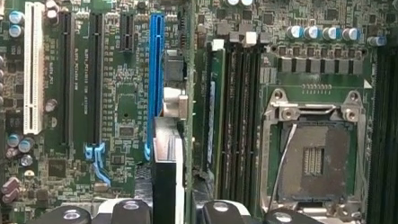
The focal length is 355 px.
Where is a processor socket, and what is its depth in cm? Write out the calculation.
Pixel: (310, 157)
Edge pixels: (261, 149), (363, 152)
Size in the image = sqrt((363 - 261)^2 + (152 - 149)^2) = 102 px
Physical size: about 7.7 cm
Depth = focal length * physical size / size in the image = 355 * 7.7 / 102 = 26.8 cm
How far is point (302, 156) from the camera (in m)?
0.252
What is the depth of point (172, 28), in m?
0.245
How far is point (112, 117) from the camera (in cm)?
24.6
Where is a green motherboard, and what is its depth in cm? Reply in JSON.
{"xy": [118, 106], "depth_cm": 24.6}
